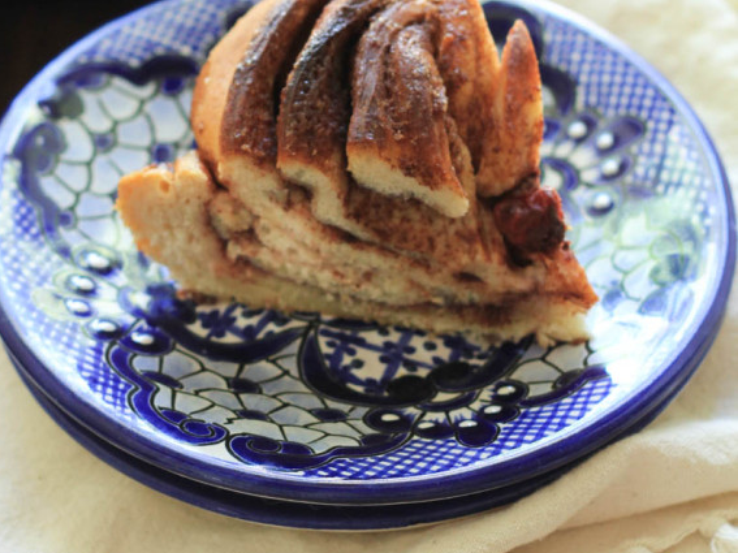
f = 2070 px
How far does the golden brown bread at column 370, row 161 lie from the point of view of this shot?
around 17.4 inches
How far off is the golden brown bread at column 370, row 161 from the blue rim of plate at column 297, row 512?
around 3.0 inches
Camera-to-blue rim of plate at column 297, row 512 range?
around 16.2 inches
